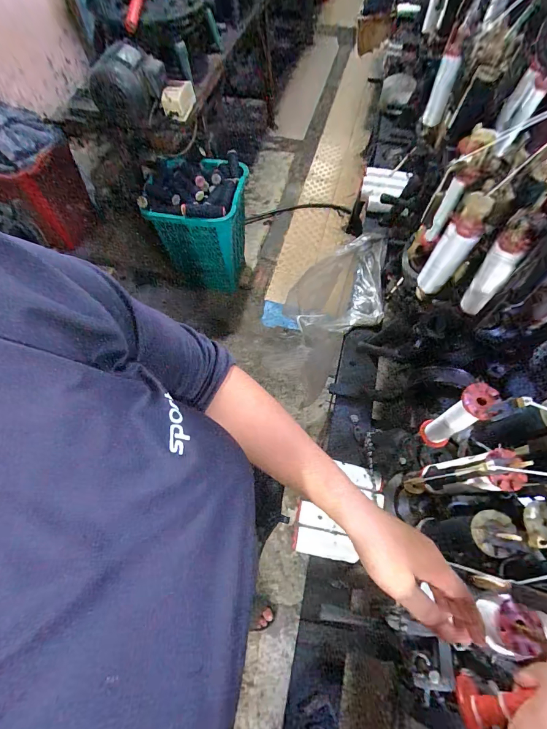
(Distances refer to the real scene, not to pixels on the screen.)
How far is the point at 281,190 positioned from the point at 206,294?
0.888 metres

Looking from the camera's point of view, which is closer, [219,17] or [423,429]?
[423,429]

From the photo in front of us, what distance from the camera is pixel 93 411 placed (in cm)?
21.3

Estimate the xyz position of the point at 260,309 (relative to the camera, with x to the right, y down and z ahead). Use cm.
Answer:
(-6.3, -27.4, 173.5)

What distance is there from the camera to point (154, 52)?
98.2cm

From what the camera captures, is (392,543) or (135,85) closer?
(392,543)

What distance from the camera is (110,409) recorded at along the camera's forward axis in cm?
22.3

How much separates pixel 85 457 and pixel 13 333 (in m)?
0.078

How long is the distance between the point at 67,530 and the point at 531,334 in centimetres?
72.7

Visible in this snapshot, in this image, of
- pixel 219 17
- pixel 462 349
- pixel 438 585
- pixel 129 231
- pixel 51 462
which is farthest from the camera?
pixel 129 231

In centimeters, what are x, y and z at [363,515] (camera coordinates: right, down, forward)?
(8.5, 14.3, 32.8)

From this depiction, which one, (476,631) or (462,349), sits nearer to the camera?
(476,631)

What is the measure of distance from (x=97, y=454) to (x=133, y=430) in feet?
0.097

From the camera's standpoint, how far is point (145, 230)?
1530mm

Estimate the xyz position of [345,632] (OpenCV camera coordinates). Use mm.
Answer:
(123, 457, 591)

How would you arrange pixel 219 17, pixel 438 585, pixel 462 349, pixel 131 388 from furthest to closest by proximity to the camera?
1. pixel 219 17
2. pixel 462 349
3. pixel 438 585
4. pixel 131 388

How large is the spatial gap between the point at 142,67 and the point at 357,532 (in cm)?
133.9

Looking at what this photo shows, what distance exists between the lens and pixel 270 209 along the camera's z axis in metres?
2.016

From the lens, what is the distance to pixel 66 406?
0.659 feet

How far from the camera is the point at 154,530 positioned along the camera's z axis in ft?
0.717

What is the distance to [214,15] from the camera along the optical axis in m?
1.075

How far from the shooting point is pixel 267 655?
1090 millimetres

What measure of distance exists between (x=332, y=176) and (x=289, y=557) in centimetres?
204.0
